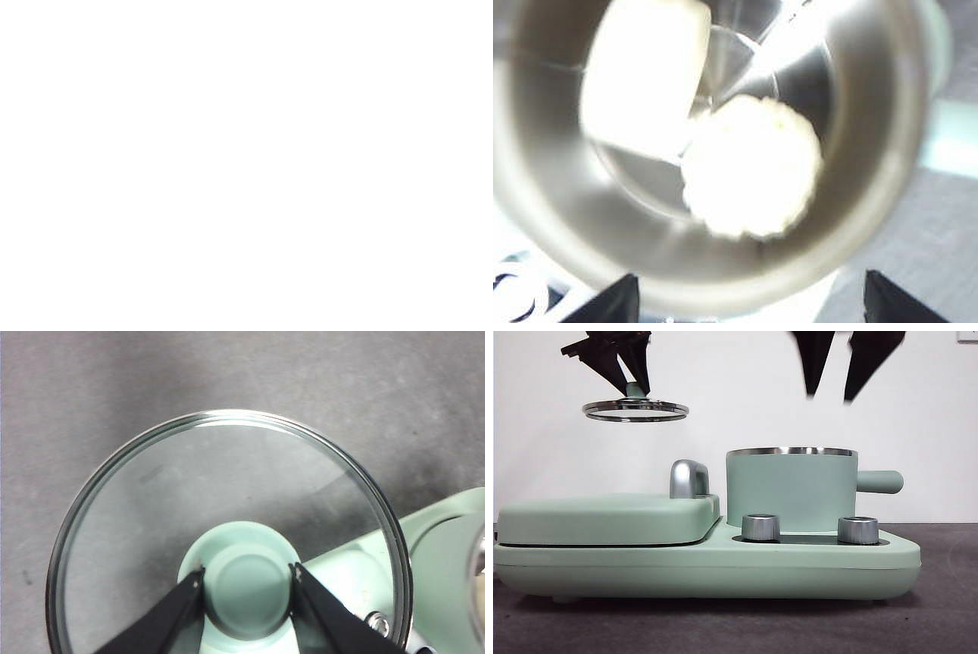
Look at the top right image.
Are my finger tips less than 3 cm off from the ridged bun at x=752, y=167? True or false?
false
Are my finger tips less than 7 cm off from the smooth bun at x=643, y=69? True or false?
false
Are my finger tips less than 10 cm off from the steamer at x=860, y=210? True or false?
true
